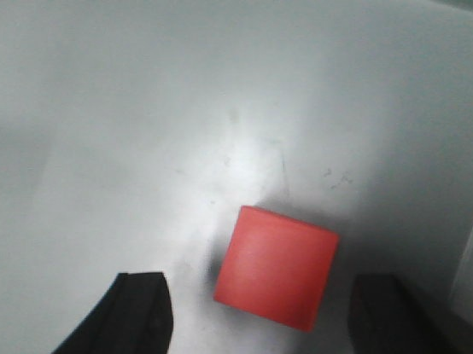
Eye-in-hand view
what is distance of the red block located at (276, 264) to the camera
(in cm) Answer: Around 14.3 cm.
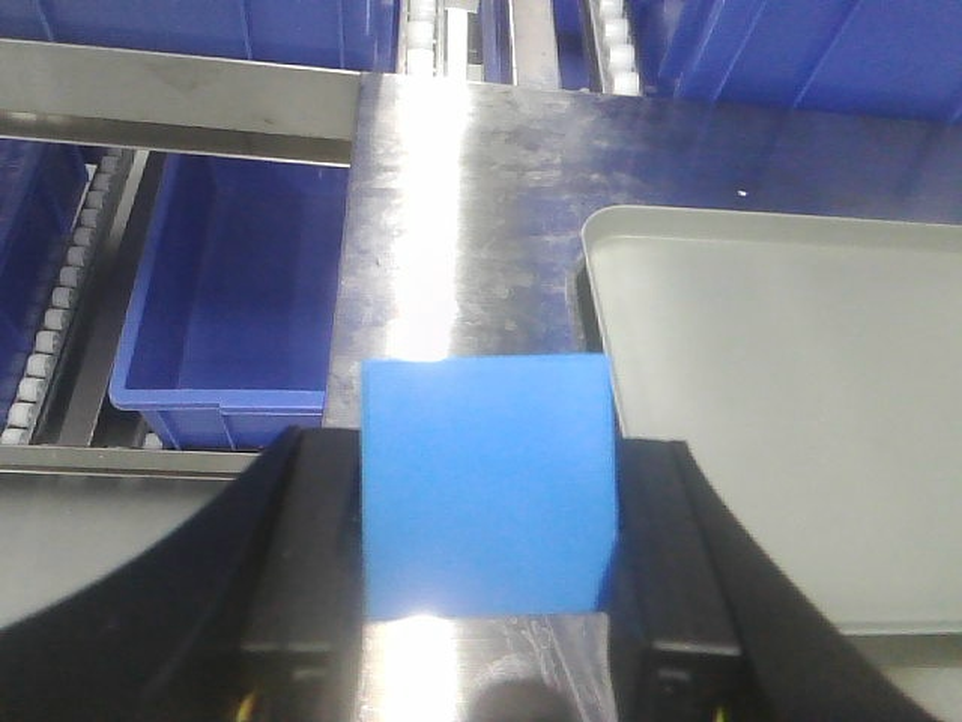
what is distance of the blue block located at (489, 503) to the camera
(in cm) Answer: Around 10.0 cm.
